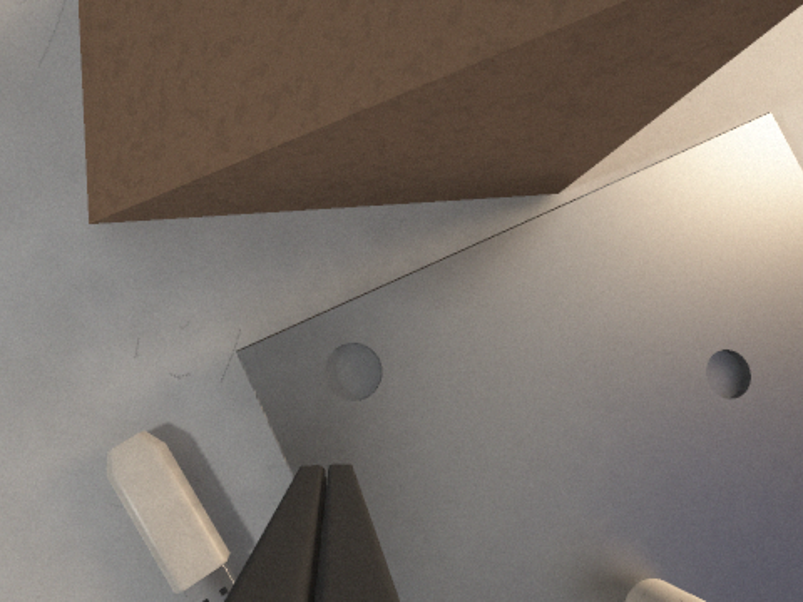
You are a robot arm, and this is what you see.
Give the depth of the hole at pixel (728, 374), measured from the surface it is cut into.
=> Around 3mm
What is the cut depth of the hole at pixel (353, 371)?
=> Around 4mm
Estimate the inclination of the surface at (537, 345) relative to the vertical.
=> Around 90 deg
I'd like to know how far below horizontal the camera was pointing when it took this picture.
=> Around 77 deg
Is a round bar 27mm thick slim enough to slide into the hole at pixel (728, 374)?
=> No
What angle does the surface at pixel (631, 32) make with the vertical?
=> Around 0 deg
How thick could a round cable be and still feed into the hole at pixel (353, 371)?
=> Around 16mm
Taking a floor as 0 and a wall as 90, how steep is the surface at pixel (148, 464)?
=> Around 1 deg
